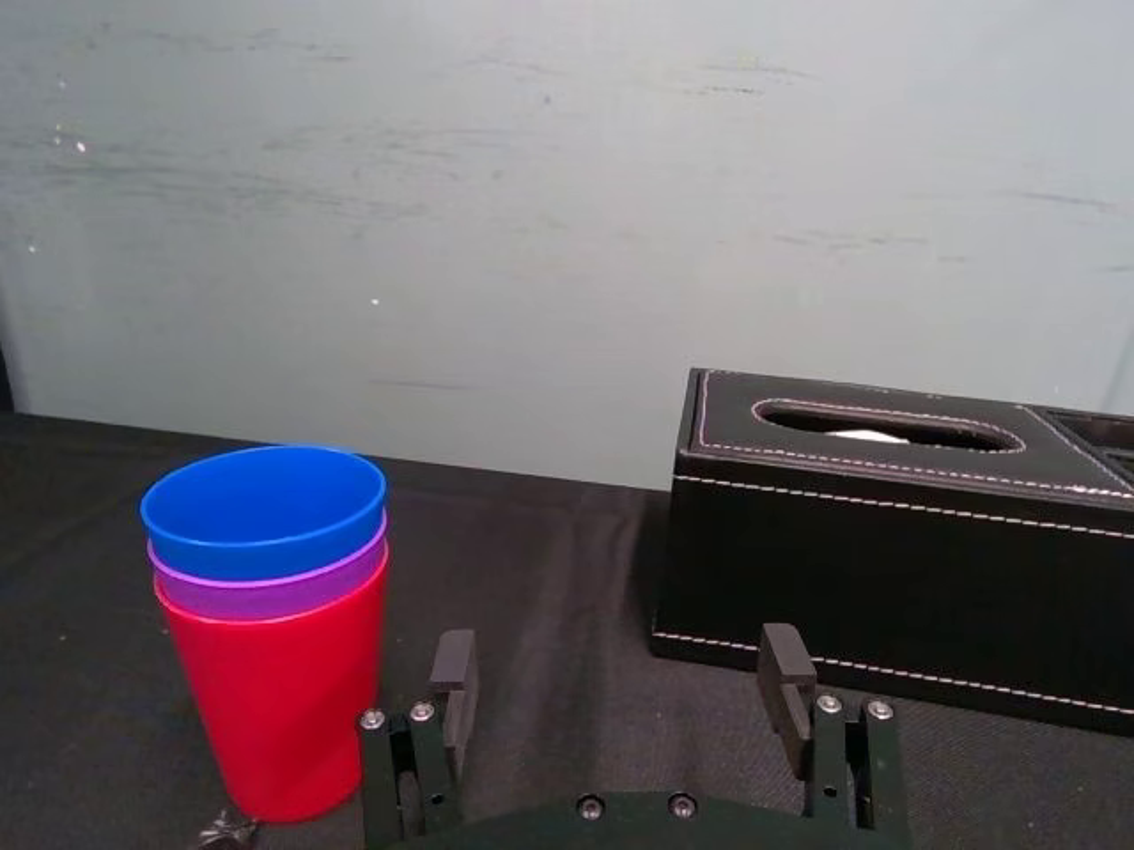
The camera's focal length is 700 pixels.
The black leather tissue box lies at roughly 26 cm from the camera.
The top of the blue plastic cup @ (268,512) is 10 cm above the table.
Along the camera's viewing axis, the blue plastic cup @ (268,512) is 23 cm out.
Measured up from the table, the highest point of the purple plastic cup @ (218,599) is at 9 cm.
